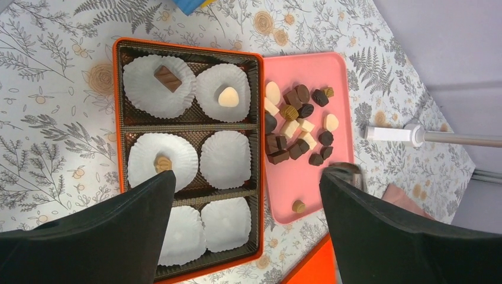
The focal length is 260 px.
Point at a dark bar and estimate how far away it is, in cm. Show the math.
Position in the image: (167, 78)
Opposite edges: (157, 69), (177, 87)
Size in the image = √((177 − 157)² + (87 − 69)²) = 27 px
True size ≈ 3.5 cm
Depth = focal length × true size / size in the image = 260 × 3.5 / 27 = 33.7 cm
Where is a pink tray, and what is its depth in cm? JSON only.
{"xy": [308, 183], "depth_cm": 51.1}
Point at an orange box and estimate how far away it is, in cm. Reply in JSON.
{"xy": [119, 110], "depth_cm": 30.3}
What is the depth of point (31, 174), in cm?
30.9
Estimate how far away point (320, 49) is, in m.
0.499
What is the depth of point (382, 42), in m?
0.580
